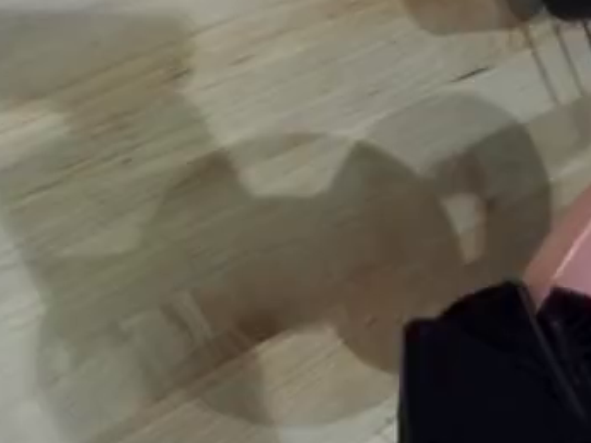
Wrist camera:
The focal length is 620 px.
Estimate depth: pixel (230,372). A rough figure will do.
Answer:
14 in
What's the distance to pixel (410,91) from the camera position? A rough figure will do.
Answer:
14 in
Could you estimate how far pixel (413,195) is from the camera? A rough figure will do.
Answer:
15 in
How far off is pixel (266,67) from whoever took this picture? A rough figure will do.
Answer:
13 in
